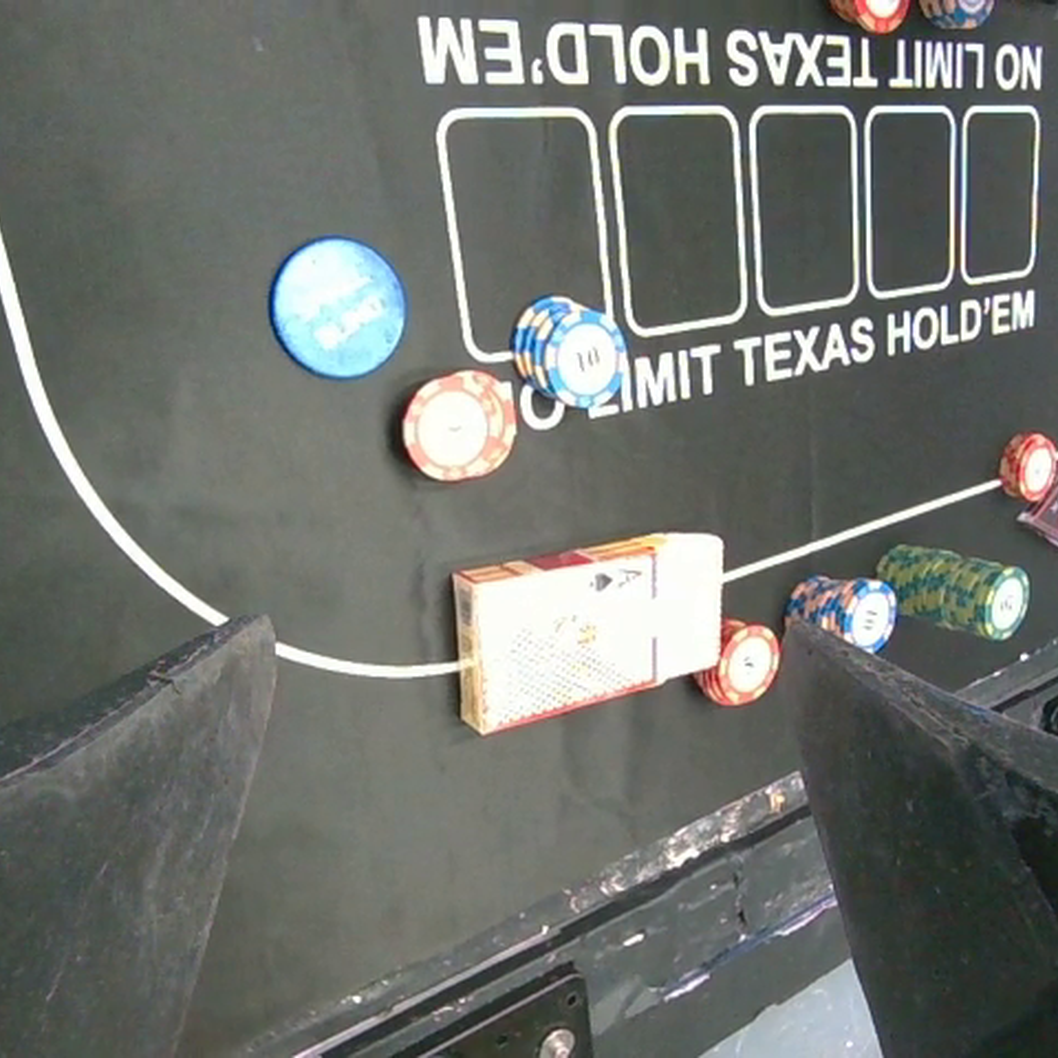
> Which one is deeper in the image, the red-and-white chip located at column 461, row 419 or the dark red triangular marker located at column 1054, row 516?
dark red triangular marker
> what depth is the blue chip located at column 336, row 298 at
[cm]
30.8
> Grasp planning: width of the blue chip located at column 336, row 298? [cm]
4.8
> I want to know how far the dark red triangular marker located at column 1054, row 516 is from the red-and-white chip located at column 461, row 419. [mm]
446
